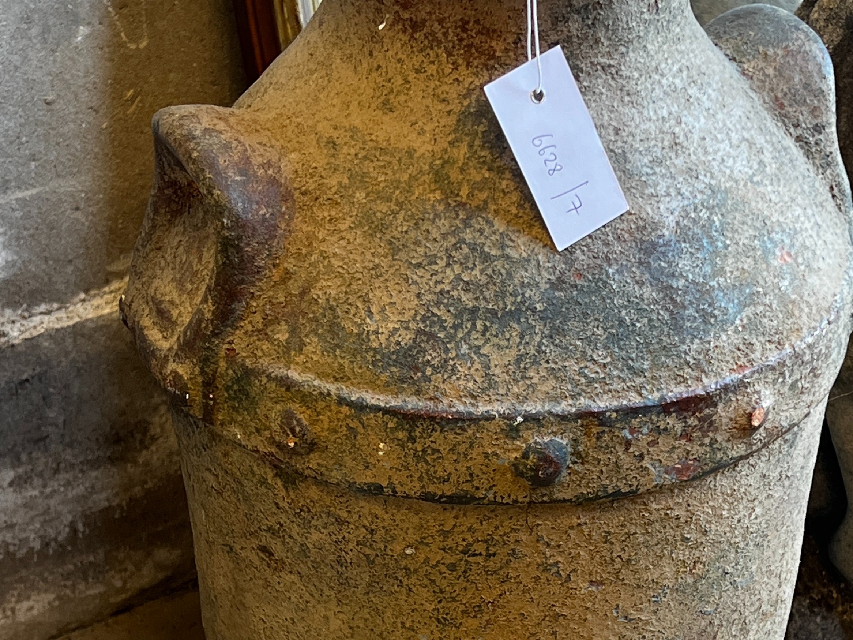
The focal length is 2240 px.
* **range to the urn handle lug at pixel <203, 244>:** 40 in
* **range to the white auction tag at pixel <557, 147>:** 38 in
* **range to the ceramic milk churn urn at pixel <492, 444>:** 38 in
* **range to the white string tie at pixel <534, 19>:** 38 in
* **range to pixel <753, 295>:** 39 in
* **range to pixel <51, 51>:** 50 in
